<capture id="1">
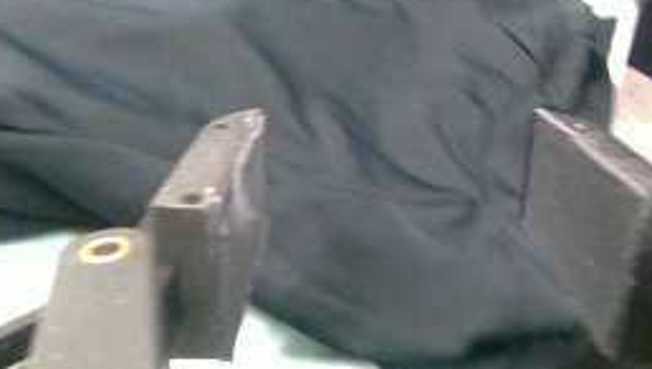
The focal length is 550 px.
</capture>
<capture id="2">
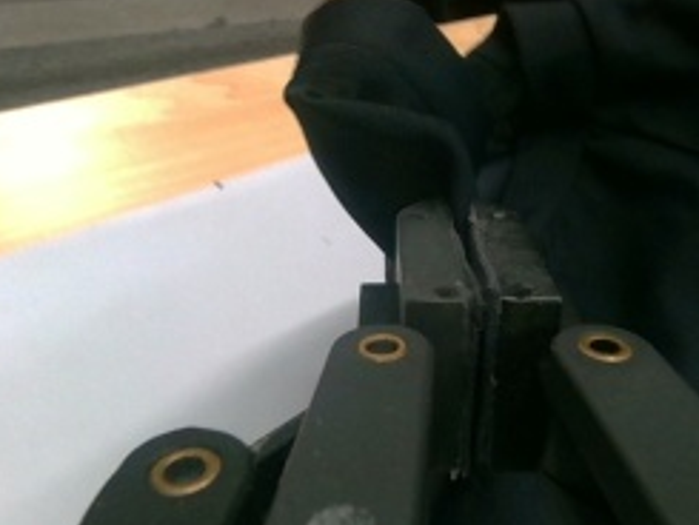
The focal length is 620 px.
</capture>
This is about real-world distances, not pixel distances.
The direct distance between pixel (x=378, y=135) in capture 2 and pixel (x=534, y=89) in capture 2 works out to eight centimetres.
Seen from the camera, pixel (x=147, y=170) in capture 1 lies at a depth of seventeen centimetres.
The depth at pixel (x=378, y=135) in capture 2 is twelve centimetres.
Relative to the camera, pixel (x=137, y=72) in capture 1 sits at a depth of twenty centimetres.
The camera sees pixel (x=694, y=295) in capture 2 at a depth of eighteen centimetres.
